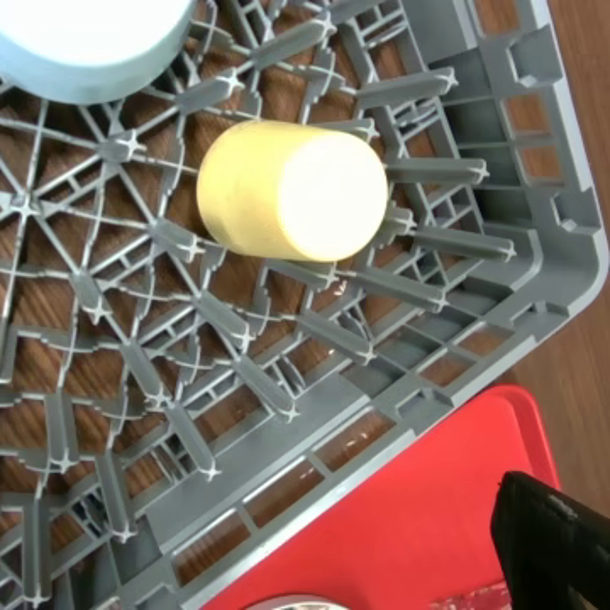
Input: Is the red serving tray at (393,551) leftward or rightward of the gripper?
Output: Right
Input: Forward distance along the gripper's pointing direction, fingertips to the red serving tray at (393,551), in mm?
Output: 253 millimeters
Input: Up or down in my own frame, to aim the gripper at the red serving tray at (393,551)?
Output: Down
